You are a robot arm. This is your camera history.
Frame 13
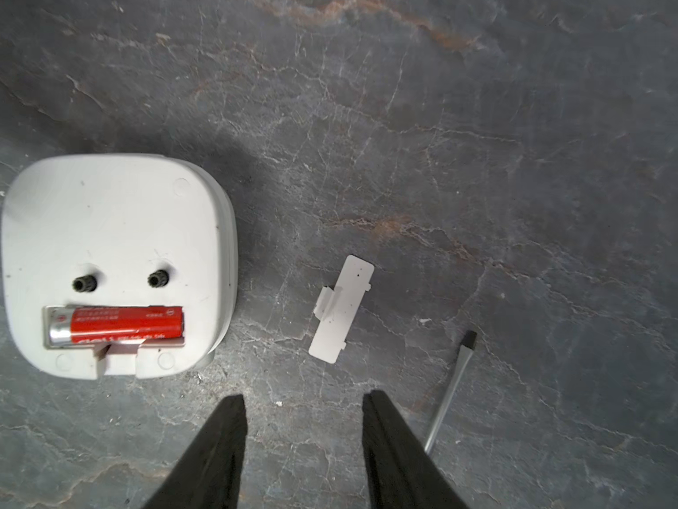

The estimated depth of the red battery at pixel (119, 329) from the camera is 0.116 m.
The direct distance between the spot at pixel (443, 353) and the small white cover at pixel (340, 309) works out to 0.069 m.
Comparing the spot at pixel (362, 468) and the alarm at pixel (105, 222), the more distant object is the spot at pixel (362, 468).
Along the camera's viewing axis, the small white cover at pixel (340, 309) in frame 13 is 0.172 m out.
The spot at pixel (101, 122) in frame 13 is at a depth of 0.142 m.
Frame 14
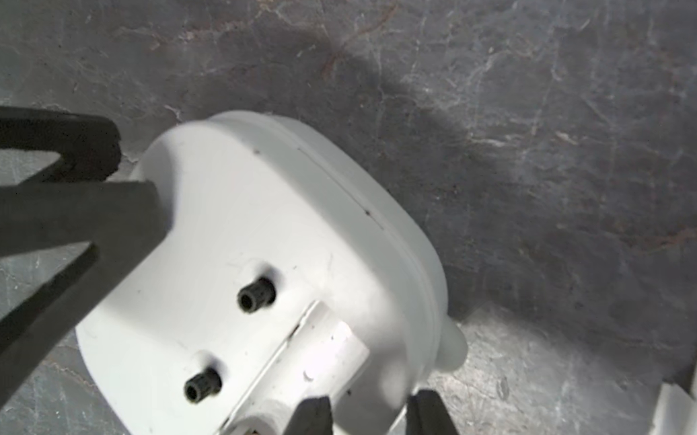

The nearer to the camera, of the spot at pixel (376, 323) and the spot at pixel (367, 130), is the spot at pixel (376, 323).
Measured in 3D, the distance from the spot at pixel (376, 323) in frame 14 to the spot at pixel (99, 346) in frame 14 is 0.085 m.
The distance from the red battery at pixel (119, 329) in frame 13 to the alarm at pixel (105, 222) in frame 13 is 0.042 m.
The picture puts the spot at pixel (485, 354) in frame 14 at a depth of 0.133 m.
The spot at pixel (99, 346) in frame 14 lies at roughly 0.137 m from the camera.
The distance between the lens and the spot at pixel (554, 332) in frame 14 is 0.124 m.
